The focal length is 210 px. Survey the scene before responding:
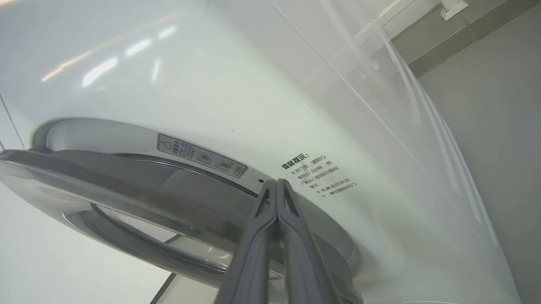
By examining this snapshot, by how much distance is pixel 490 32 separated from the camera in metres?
0.562

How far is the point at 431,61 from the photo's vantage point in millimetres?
675

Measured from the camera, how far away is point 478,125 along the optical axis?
49.2 centimetres

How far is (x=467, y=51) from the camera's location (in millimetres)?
607

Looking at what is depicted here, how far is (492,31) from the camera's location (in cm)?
55.7

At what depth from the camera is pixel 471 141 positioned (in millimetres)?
484

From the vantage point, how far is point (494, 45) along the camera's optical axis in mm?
557

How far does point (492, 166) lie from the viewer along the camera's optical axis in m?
0.426

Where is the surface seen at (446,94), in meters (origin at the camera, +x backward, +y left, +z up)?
(-0.599, -0.517, 0.168)

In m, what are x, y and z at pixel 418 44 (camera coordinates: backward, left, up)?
(-0.688, -0.497, 0.364)

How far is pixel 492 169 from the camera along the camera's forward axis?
423mm
